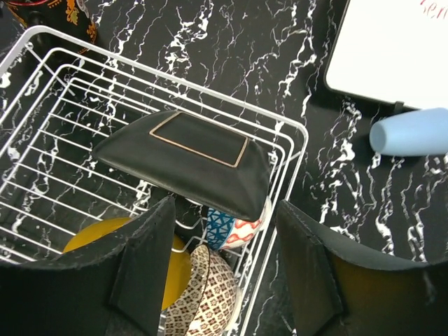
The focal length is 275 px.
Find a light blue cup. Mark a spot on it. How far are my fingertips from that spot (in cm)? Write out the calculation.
Where the fingertips would meet: pixel (223, 206), depth ≈ 14.9 cm
Light blue cup: pixel (413, 132), depth ≈ 42.1 cm
Forward = object depth - fingertip depth = 42.1 - 14.9 = 27.2 cm
Right of the fingertips ≈ 29.1 cm
Down from the fingertips ≈ -8.0 cm
Straight-line distance = sqrt(forward^2 + right^2 + down^2) = sqrt(27.2^2 + 29.1^2 + (-8.0)^2) = 40.6 cm
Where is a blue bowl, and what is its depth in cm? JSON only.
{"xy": [234, 227], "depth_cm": 29.7}
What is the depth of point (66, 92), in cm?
46.8
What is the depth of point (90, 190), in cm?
42.5
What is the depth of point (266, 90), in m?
0.496
